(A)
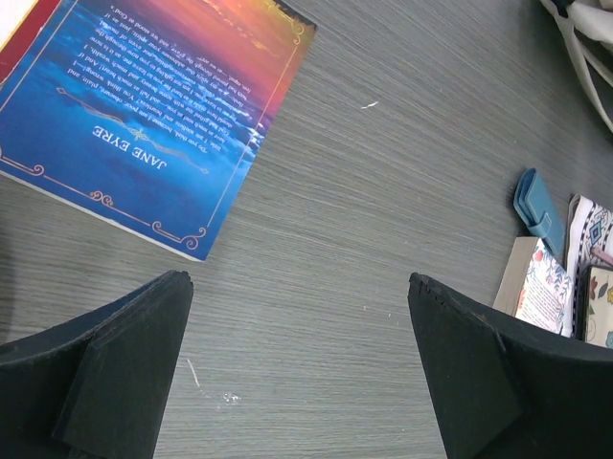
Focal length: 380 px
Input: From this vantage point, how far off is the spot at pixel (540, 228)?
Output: 48 centimeters
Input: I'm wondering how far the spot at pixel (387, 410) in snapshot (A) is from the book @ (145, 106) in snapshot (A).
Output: 35 centimeters
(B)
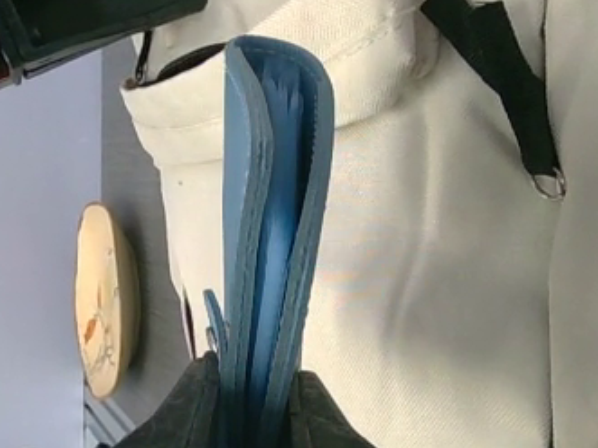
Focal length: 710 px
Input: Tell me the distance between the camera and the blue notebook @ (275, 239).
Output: 11 centimeters
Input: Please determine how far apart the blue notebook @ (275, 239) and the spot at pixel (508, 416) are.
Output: 13 centimeters
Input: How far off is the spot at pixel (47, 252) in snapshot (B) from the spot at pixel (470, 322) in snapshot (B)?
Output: 69 centimeters
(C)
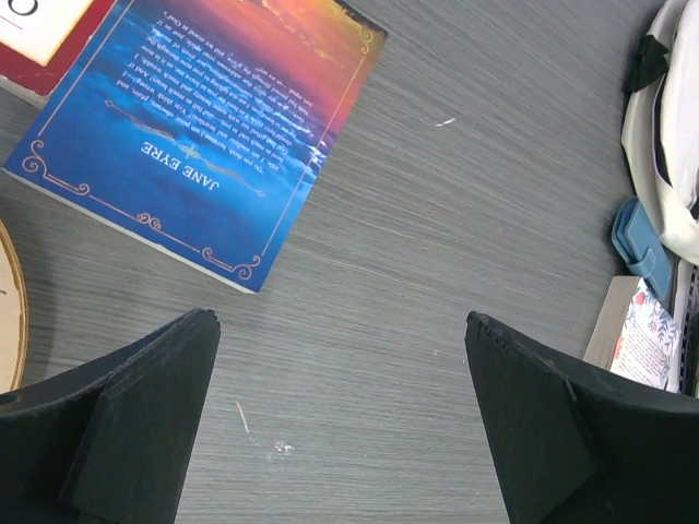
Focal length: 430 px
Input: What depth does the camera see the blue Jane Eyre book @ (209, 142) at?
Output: 25 centimeters
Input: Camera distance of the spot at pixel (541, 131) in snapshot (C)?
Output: 43 centimeters
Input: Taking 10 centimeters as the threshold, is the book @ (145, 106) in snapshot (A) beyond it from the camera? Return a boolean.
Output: true
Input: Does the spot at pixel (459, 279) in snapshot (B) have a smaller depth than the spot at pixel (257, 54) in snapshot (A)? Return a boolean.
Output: true
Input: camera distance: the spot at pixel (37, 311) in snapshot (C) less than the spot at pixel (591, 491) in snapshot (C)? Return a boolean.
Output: false
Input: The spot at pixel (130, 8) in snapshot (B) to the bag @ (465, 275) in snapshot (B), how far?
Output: 16 centimeters
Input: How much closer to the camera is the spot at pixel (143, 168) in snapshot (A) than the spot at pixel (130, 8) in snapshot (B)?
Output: 4 centimeters
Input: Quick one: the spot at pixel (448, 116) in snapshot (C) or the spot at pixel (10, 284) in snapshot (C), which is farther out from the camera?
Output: the spot at pixel (448, 116) in snapshot (C)
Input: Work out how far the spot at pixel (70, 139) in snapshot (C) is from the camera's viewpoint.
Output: 22 centimeters
